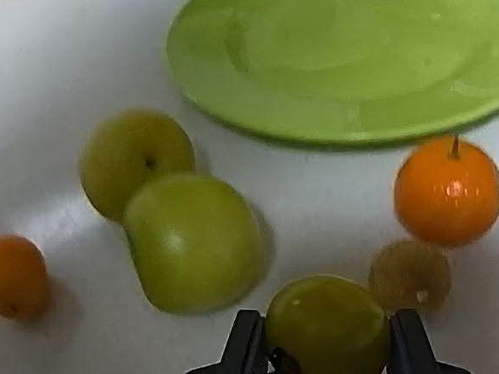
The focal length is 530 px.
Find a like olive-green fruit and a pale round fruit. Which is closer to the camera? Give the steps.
Like olive-green fruit: pixel (325, 329), depth ≈ 10.7 cm
Pale round fruit: pixel (140, 144), depth ≈ 19.1 cm
Comparison: 10.7 < 19.1
Answer: like olive-green fruit
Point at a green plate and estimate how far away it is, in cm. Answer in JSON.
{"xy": [354, 40], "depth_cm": 29.4}
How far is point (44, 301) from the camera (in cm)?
19.3
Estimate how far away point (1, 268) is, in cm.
17.5
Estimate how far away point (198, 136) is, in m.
0.255
